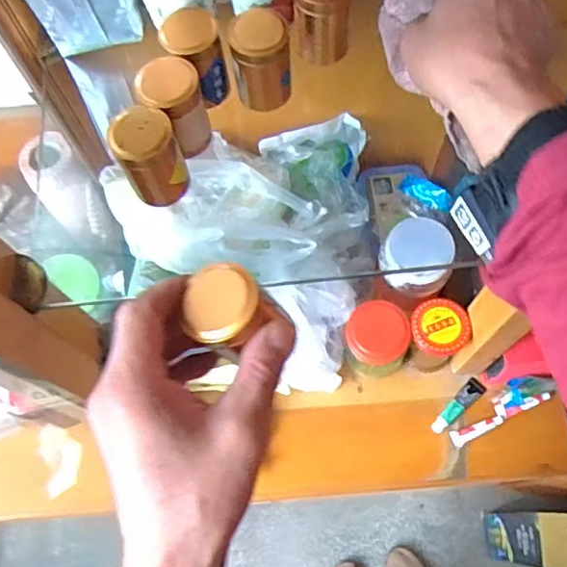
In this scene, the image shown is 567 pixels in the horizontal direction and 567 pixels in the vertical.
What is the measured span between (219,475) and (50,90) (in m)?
0.430

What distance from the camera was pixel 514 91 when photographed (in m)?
0.311

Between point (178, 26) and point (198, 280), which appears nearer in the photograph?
point (198, 280)

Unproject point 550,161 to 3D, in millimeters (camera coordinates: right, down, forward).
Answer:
(135, -62, 293)

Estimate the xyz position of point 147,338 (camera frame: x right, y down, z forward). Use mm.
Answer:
(-65, 27, 276)

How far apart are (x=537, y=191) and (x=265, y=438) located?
0.183 metres

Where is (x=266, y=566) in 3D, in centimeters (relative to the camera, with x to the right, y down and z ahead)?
(-3.7, 60.8, 122.0)

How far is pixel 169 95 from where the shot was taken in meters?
0.403

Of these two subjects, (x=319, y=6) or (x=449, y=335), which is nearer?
(x=319, y=6)

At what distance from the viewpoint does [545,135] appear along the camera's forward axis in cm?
29.9

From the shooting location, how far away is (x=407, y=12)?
0.398 m

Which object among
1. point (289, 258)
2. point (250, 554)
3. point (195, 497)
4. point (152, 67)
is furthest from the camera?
point (250, 554)

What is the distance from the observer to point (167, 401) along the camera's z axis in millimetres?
262

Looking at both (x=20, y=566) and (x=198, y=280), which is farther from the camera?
(x=20, y=566)

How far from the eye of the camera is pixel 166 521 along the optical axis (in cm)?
25.4

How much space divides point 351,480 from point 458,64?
52.0 centimetres

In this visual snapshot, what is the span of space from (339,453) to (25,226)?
479mm

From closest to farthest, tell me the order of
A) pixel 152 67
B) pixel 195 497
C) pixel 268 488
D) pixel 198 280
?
1. pixel 195 497
2. pixel 198 280
3. pixel 152 67
4. pixel 268 488

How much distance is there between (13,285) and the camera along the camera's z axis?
16.17 inches

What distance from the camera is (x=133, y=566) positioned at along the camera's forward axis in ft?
0.880

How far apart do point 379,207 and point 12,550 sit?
124.9 cm

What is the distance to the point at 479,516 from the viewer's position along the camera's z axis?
1237mm

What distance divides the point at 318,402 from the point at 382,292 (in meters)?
0.161
